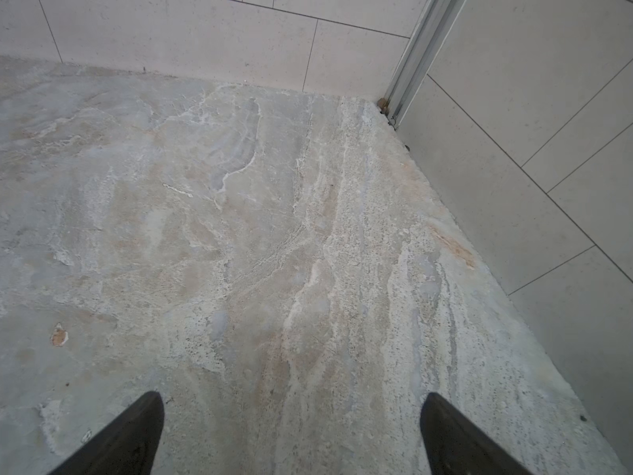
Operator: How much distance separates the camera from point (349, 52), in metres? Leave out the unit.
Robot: 0.412
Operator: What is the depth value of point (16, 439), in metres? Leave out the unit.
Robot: 0.103
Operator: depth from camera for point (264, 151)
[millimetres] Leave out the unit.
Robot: 289
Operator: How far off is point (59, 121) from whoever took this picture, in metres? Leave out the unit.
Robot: 0.230
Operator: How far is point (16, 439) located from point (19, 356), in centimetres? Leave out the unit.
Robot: 3.9
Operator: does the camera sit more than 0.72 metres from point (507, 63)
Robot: No
